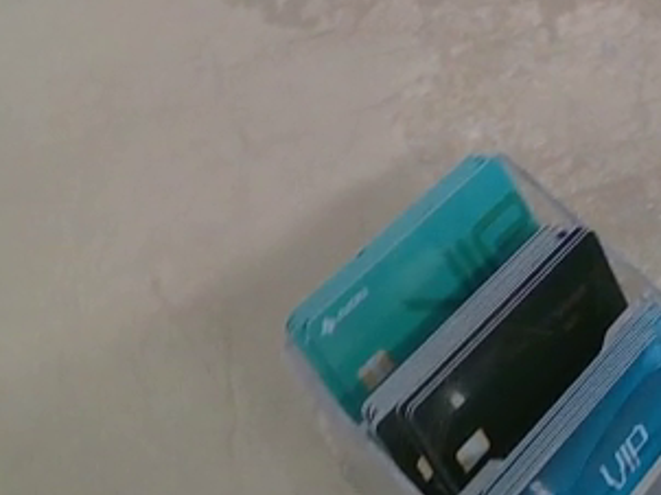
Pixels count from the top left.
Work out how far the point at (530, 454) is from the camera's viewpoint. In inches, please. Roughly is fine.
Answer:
approximately 10 inches
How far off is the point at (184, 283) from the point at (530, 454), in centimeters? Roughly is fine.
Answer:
approximately 16 centimeters
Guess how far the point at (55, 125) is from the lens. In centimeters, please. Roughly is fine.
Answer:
approximately 40 centimeters
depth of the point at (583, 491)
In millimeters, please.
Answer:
approximately 260 millimeters
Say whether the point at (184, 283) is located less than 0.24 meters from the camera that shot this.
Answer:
no
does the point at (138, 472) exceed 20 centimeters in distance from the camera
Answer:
yes
